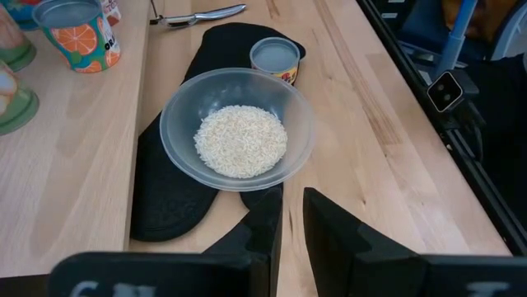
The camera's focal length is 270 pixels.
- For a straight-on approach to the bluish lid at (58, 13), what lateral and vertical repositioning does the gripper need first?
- left 22.6 centimeters; up 9.6 centimeters
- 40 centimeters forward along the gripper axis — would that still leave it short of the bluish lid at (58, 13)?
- no
